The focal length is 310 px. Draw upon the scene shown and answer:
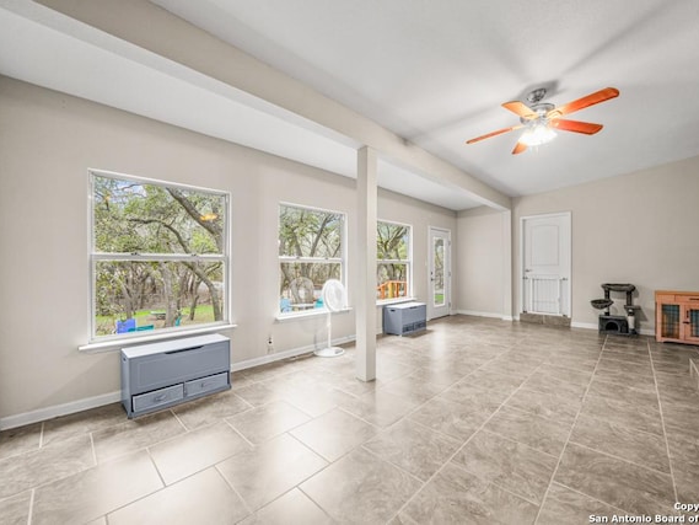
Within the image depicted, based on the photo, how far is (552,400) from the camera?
2675mm

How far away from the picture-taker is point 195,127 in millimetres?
3259

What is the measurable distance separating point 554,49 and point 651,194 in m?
4.50

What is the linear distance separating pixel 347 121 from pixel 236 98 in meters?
1.03

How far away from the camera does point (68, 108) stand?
2.67m

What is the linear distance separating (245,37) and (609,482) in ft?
11.5

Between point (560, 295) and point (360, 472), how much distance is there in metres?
5.88

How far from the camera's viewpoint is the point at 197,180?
3.38 metres

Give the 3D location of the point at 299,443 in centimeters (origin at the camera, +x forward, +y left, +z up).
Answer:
(214, 34, -124)

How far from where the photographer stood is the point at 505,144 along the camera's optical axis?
3887mm

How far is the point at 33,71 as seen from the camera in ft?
7.83

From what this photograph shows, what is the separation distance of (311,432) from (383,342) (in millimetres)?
2712

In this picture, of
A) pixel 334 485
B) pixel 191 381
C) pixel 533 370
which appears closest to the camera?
pixel 334 485

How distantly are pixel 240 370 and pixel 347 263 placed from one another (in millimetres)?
2156

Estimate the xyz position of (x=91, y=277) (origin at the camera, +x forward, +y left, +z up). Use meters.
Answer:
(2.80, 2.25, -0.13)

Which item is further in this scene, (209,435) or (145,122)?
(145,122)

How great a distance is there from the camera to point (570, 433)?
7.05ft

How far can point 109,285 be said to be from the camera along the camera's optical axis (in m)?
2.94

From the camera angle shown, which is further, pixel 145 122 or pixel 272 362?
pixel 272 362

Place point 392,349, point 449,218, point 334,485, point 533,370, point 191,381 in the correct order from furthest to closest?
point 449,218
point 392,349
point 533,370
point 191,381
point 334,485

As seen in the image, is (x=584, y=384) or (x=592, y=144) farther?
(x=592, y=144)

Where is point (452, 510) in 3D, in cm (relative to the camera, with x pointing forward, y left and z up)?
(150, -52, -123)

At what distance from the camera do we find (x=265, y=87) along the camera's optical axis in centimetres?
237
